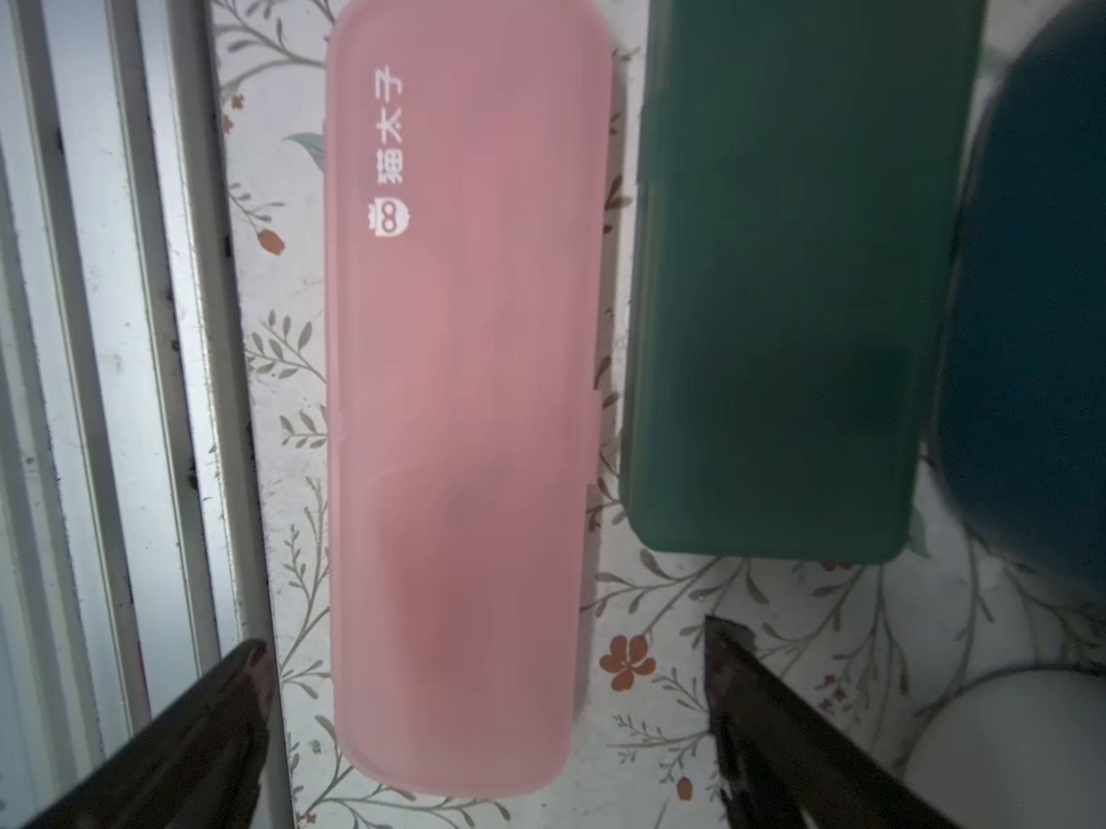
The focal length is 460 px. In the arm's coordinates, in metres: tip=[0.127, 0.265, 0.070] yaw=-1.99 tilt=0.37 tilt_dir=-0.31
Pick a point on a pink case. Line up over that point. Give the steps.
Pink case: pixel (468, 88)
Going straight down, the gripper lands at: (496, 575)
Gap right in the picture ≈ -0.008 m
Gap up in the picture ≈ 0.123 m
Picture right, in the arm's axes = (cos(yaw), sin(yaw)) = (cos(-1.99), sin(-1.99)) = (-0.407, -0.913)
Picture up, in the arm's axes = (-sin(yaw), cos(yaw)) = (0.913, -0.407)
Move = gap right × picture right + gap up × picture up = -0.008 × (-0.407, -0.913) + 0.123 × (0.913, -0.407) = (0.116, -0.043) m
New position = tip + move = (0.127, 0.265) + (0.116, -0.043) = (0.243, 0.222) m
Distance to move = √(0.116² + (-0.043)²) = 0.124 m
Lined up to begin with (within 0.02 m)? 0.124 ≥ 0.02, so no
